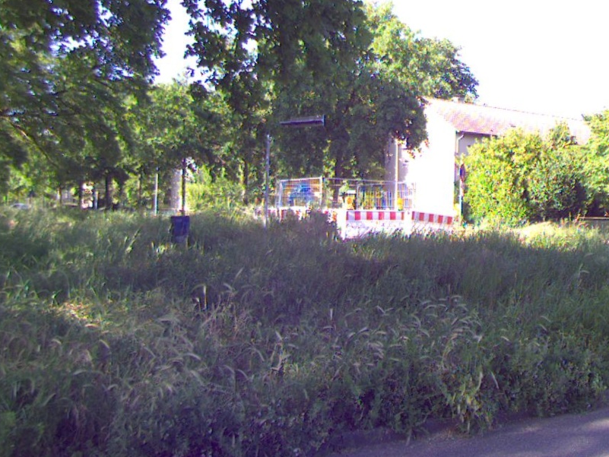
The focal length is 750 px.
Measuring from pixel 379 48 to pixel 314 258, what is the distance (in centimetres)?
2474

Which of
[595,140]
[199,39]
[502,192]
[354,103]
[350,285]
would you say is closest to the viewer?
[199,39]

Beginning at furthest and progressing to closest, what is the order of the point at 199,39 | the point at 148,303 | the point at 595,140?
1. the point at 595,140
2. the point at 199,39
3. the point at 148,303

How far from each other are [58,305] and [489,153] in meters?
43.0

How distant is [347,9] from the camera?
6.19 m

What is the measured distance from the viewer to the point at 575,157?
44.5 m

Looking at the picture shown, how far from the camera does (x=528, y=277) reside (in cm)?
795

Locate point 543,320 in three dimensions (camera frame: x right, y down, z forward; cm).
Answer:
(212, 79, 650)

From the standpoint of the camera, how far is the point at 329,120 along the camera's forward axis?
120 feet

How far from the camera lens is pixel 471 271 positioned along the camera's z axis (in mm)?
8199

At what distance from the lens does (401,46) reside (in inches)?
1259

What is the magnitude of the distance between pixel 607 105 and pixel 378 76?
50.2 ft

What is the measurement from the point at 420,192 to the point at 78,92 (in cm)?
3474

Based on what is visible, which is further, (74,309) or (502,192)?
(502,192)

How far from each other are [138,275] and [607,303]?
5.15 meters

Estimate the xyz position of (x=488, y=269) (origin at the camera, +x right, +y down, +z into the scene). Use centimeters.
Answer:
(210, 45, 840)

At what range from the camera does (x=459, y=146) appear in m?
57.7

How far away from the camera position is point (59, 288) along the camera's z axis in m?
7.49

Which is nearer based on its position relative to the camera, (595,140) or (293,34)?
(293,34)

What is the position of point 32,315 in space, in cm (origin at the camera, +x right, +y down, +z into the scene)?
(-217, 67, 628)

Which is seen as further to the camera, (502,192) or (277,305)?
(502,192)

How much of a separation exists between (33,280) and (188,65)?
107 inches

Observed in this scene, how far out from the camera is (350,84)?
107ft
